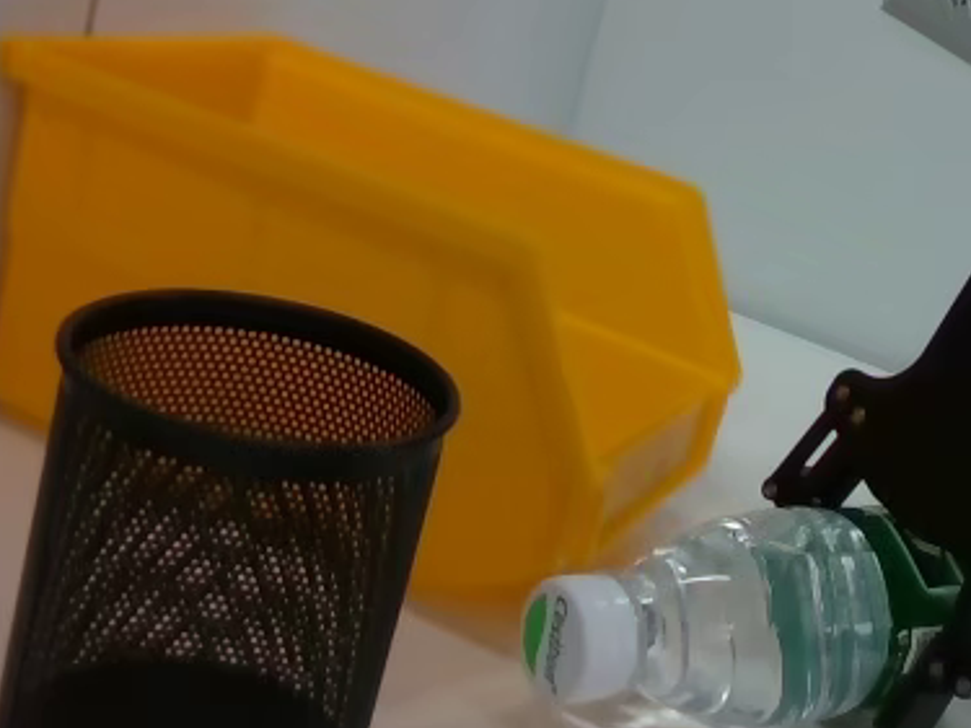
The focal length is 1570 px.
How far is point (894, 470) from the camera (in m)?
0.47
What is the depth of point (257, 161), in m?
0.45
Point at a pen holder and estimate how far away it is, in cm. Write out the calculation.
Pixel: (198, 589)
Endpoints: (25, 560), (397, 624)
Apparent span = sqrt((397 - 25)^2 + (624 - 560)^2) = 377 px
Physical span: about 7.7 cm
Depth = focal length * physical span / apparent span = 1570 * 7.7 / 377 = 32.1 cm
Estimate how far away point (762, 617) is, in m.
0.43
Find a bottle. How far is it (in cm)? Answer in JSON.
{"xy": [728, 623], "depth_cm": 42.3}
